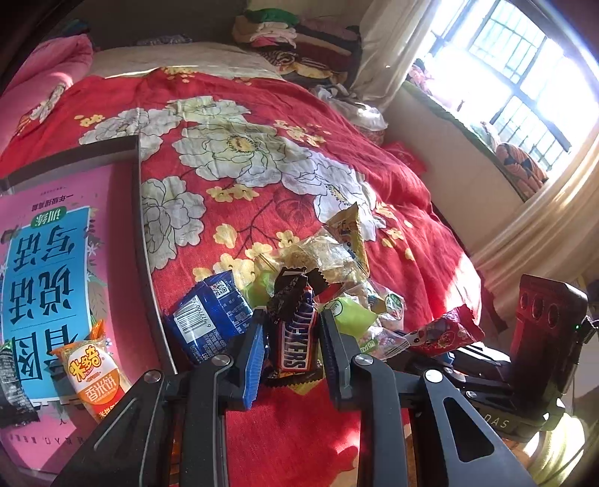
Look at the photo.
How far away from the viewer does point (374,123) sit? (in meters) 1.150 meters
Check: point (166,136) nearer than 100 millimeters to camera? no
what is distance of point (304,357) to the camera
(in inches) 4.0 inches
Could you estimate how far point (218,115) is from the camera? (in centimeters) 30.0 centimeters
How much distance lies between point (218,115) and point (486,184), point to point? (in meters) 1.533 meters
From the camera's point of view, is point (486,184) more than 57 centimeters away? yes
